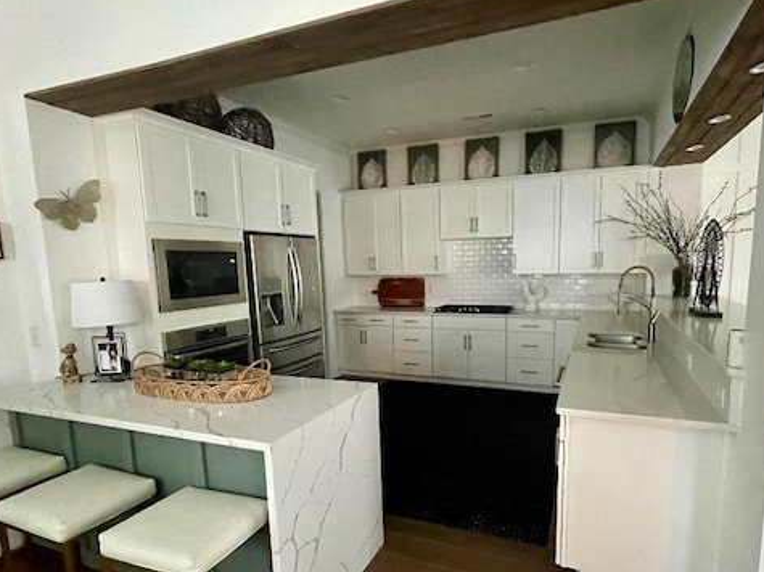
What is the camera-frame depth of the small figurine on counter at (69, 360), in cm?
221.9
